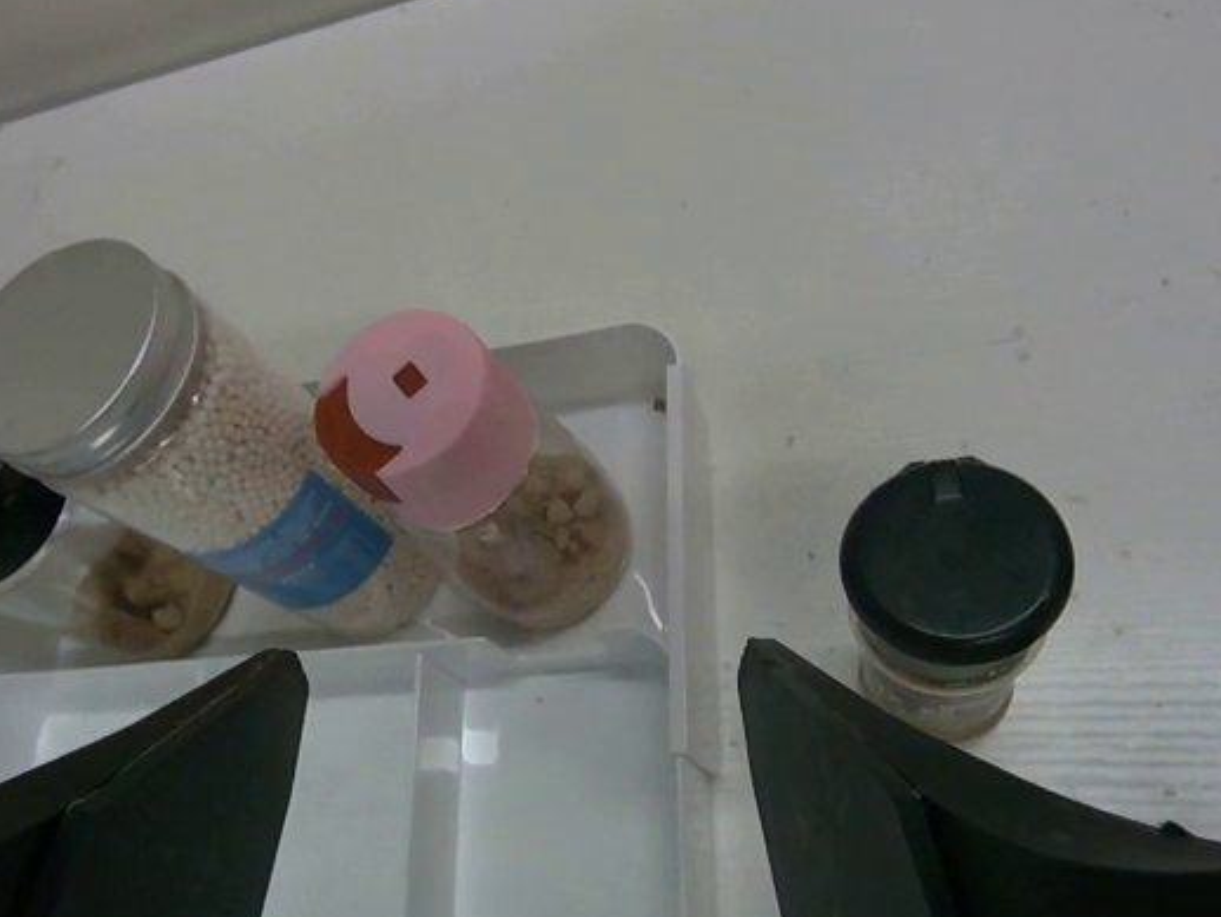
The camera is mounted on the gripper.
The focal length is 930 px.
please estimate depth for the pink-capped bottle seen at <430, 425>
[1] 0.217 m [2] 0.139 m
1
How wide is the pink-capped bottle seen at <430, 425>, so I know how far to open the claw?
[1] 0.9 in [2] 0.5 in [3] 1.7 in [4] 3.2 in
3
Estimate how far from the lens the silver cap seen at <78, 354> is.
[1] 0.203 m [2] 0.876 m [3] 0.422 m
1
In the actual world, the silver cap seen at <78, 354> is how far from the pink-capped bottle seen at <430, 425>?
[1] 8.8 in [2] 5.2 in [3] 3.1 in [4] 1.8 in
3
